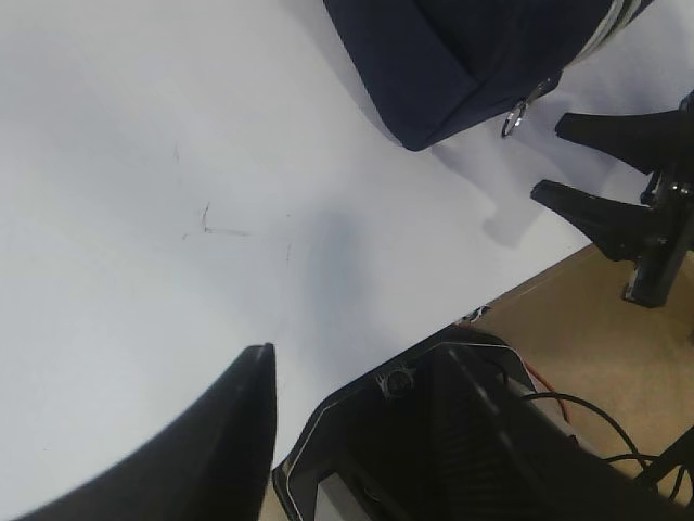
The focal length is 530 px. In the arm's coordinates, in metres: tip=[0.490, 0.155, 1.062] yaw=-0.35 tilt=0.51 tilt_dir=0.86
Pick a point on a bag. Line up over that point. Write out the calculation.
Bag: at (445, 65)
Going straight down, the gripper lands at: (277, 330)
Gap right in the picture ≈ 0.091 m
Gap up in the picture ≈ 0.166 m
Picture right, in the arm's axes = (cos(yaw), sin(yaw)) = (cos(-0.35), sin(-0.35)) = (0.939, -0.343)
Picture up, in the arm's axes = (-sin(yaw), cos(yaw)) = (0.343, 0.939)
Move = gap right · picture right + gap up · picture up = 0.091 · (0.939, -0.343) + 0.166 · (0.343, 0.939) = (0.142, 0.125) m
Target = tip + move = (0.490, 0.155) + (0.142, 0.125) = (0.632, 0.280) m
Distance to move = √(0.142² + 0.125²) = 0.189 m
Lined up before the move (within 0.02 m)? 0.189 ≥ 0.02, so no
